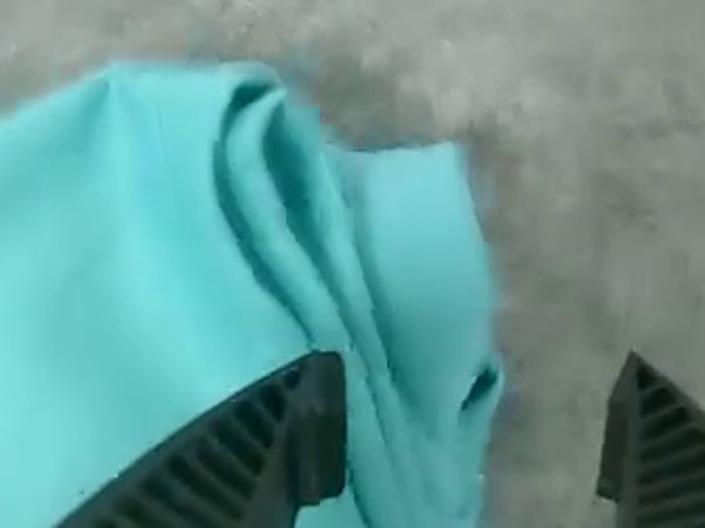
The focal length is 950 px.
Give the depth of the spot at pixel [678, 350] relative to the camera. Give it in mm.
Approximately 196 millimeters.
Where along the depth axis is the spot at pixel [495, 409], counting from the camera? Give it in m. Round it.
Somewhere near 0.18 meters.
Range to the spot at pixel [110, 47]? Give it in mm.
About 170 millimeters from the camera.
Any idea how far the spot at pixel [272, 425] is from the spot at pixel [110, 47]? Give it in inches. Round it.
Roughly 3 inches in a straight line.
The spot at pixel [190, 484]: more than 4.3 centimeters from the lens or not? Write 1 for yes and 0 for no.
1
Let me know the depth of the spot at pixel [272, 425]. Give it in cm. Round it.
Roughly 12 centimeters.
